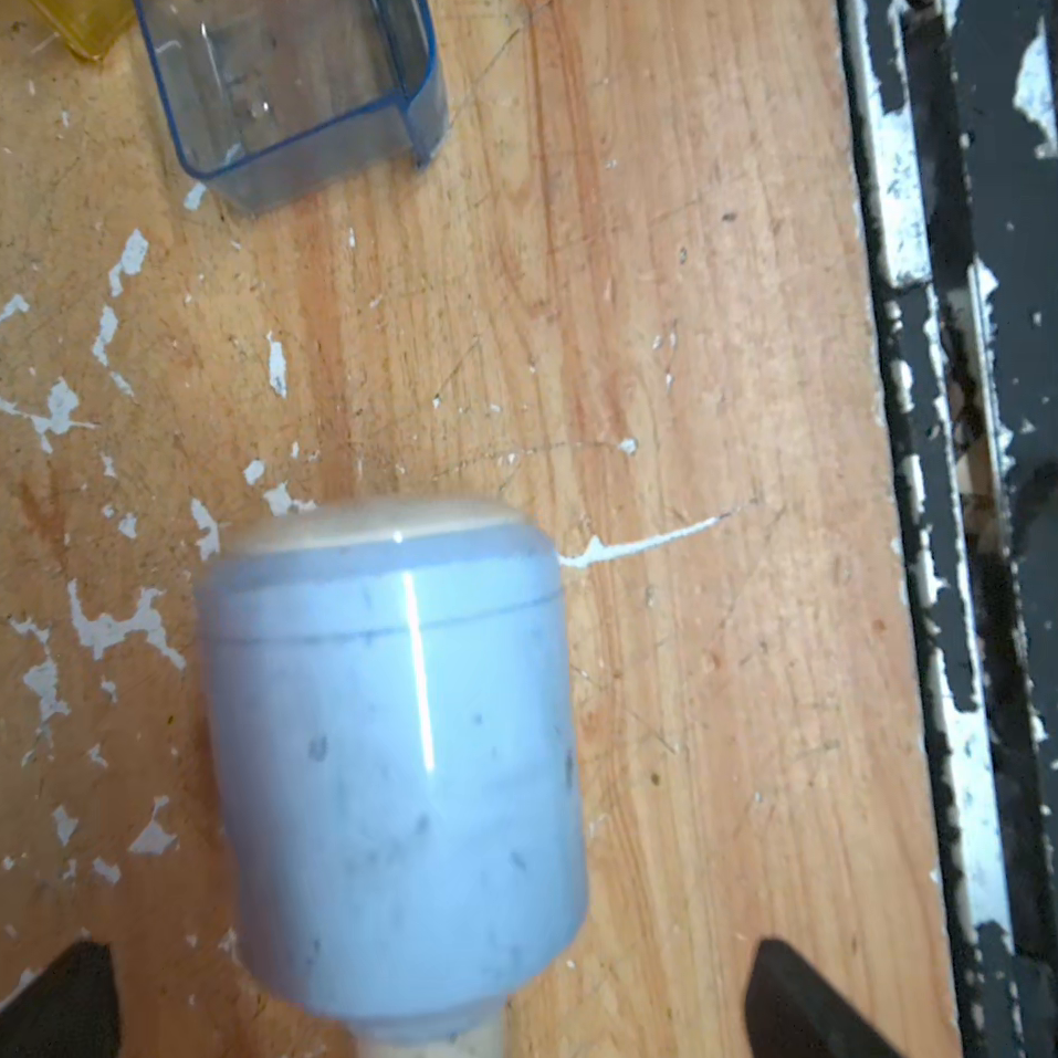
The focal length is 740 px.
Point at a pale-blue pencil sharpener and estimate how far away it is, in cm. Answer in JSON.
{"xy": [397, 766], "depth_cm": 9.2}
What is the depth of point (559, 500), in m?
0.176
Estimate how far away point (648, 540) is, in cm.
17.4
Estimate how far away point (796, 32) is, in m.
0.166
